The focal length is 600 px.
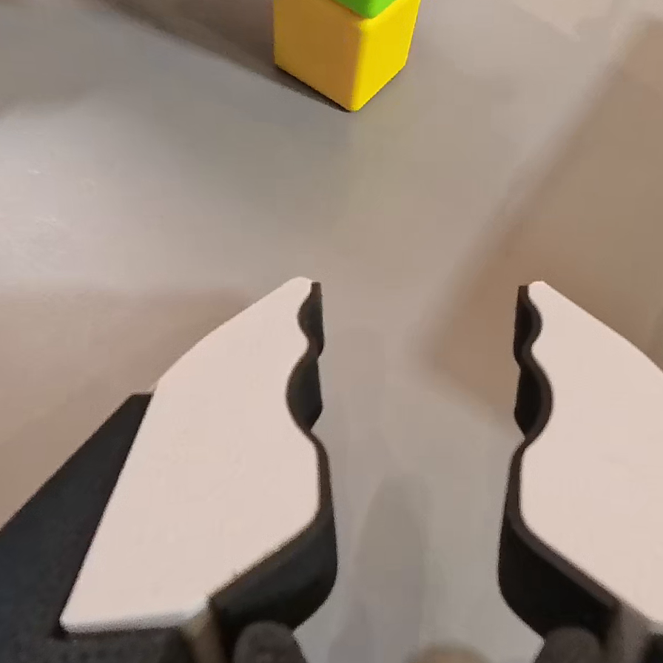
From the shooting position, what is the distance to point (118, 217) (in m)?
0.211

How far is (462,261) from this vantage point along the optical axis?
0.705 ft

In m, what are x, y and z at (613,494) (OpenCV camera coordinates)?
(0.037, 0.021, 0.073)

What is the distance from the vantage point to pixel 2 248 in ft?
0.665

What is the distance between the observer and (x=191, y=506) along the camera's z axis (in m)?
0.079

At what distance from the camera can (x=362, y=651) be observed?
158mm

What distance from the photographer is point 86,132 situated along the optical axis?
226 mm

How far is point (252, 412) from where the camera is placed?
93 millimetres

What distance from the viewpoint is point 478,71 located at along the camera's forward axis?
0.262m

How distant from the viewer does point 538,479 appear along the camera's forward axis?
0.077m

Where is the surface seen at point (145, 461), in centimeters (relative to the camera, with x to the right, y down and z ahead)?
(-2.4, 1.7, 8.7)
